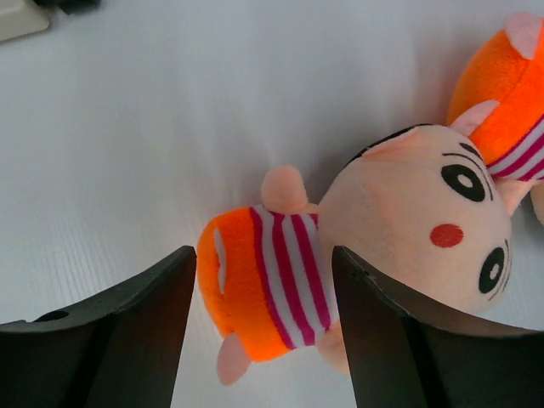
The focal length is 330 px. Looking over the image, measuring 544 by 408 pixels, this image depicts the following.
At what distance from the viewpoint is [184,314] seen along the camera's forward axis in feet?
0.422

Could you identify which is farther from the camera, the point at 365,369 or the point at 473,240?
the point at 473,240

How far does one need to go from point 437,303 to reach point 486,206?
0.097 meters

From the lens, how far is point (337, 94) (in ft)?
0.746

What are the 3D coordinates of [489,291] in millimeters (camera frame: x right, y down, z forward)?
(105, 41, 159)

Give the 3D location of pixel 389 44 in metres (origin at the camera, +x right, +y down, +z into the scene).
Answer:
(0.081, -0.112, 0.228)

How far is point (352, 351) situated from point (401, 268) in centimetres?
5.1

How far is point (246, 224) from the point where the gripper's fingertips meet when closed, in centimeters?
2.6

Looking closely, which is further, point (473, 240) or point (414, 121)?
point (414, 121)

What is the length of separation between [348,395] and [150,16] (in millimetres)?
296

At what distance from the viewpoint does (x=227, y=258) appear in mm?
166

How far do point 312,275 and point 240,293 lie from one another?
3.7 centimetres

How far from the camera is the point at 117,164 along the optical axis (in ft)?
0.732

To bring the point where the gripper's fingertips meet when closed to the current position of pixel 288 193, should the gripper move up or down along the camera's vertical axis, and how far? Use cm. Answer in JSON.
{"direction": "up", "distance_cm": 2.7}

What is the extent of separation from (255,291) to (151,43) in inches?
6.99

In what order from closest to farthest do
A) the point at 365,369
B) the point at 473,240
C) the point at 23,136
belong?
the point at 365,369, the point at 473,240, the point at 23,136

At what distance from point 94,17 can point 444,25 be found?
23.9cm

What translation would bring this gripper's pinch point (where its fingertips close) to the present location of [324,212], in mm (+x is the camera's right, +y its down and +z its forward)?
(30, -17, 20)

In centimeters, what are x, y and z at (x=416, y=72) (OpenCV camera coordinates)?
(10.0, -9.3, 22.9)

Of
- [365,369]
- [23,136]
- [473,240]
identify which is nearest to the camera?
[365,369]

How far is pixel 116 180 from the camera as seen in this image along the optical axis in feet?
0.733

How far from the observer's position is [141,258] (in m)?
0.226

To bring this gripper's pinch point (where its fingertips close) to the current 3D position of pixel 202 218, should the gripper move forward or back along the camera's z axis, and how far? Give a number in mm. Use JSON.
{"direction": "forward", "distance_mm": 77}

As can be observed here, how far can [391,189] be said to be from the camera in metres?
0.156

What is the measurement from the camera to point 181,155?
224mm

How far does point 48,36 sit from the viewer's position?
0.716 ft
